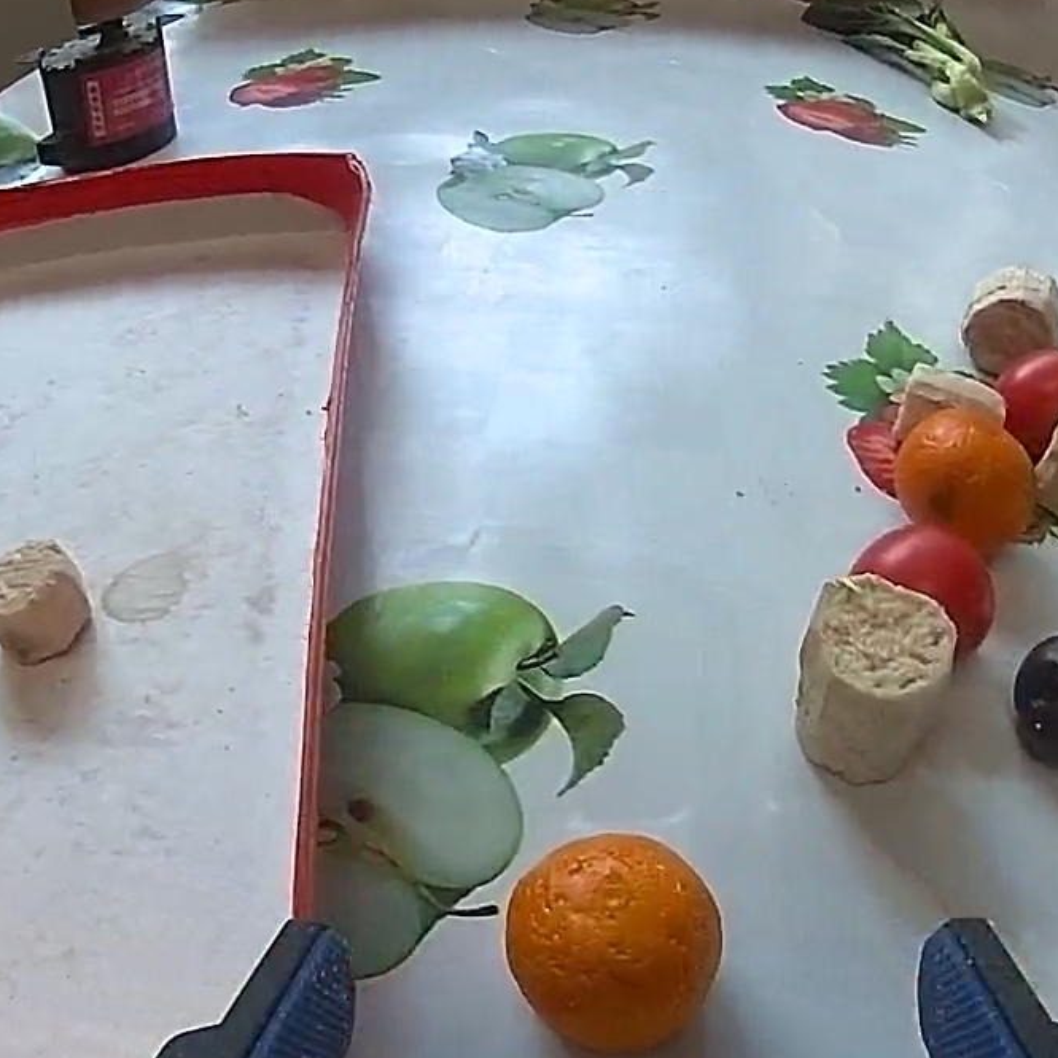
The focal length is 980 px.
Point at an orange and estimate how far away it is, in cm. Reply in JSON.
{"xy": [606, 921], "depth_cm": 14.4}
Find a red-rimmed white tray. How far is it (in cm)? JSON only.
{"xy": [50, 871], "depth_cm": 16.2}
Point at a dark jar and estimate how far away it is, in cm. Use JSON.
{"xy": [104, 81], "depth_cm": 31.3}
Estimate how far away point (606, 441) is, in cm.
25.0
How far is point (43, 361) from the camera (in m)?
0.249
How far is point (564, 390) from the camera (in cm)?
26.2
